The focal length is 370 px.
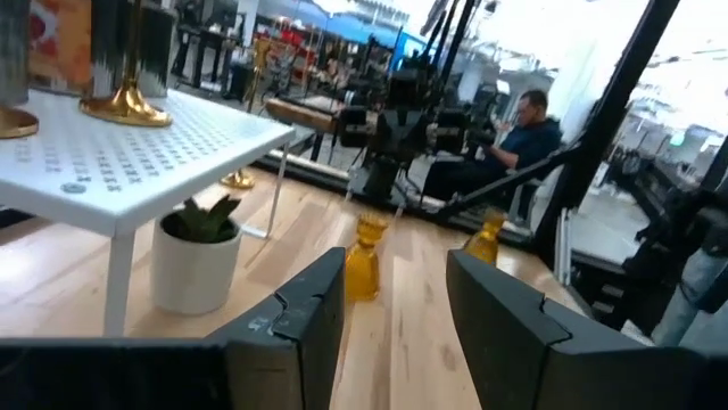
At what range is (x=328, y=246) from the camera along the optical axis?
1.835 ft

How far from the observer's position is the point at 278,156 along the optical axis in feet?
2.772

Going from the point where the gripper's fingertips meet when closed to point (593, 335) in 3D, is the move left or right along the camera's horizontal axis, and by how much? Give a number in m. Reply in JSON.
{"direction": "right", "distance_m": 0.027}

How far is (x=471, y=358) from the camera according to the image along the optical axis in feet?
0.289

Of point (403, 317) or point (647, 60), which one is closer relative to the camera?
point (403, 317)

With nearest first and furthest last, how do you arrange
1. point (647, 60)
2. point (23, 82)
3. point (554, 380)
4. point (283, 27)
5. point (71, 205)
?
point (554, 380) < point (71, 205) < point (23, 82) < point (647, 60) < point (283, 27)

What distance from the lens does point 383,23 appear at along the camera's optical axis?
2.963m

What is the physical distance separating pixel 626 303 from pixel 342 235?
699mm

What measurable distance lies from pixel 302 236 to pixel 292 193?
0.626 feet

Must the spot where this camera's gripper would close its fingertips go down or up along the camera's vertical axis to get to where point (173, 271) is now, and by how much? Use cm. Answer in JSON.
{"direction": "down", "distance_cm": 3.6}

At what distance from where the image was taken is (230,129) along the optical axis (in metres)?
0.384

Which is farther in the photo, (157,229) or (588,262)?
(588,262)

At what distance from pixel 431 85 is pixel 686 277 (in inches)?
25.31

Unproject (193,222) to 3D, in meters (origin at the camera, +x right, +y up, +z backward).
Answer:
(-0.158, -0.013, -0.334)

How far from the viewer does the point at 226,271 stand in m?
0.347

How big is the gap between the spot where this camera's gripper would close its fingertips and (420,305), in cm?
38.8

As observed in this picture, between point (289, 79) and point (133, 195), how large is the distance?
9.479 ft

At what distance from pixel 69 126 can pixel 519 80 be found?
12.622 feet

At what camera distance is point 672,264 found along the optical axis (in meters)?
0.794

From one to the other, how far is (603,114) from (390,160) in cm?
42.6

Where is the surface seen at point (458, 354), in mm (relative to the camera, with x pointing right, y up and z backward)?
(101, -161, -404)

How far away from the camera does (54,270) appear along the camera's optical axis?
340 mm

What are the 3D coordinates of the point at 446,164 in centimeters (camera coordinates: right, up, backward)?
(46.5, 25.9, -216.2)

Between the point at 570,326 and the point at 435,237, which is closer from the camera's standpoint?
the point at 570,326

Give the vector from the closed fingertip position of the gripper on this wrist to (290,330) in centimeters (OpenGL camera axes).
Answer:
(-2.3, -0.1, 4.8)

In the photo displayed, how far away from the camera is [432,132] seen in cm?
54.7

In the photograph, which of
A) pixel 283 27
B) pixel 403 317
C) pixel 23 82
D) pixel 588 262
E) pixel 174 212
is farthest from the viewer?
pixel 283 27
